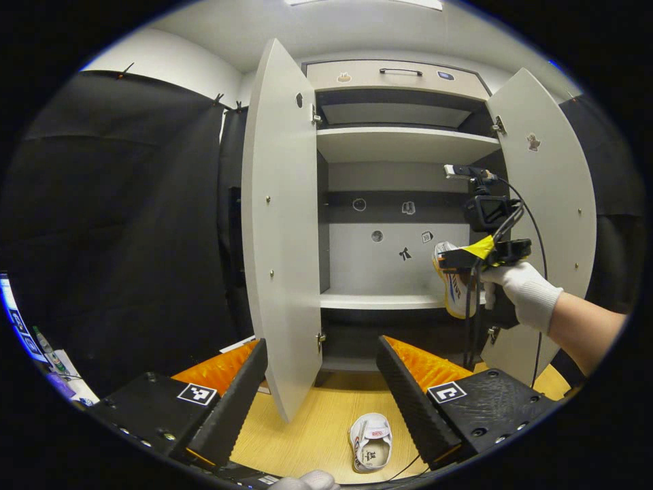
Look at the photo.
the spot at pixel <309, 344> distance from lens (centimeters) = 41.4
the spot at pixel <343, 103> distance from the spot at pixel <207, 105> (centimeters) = 90.7
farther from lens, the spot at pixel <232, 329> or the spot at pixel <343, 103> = spot at pixel <232, 329>
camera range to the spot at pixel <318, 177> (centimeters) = 56.4
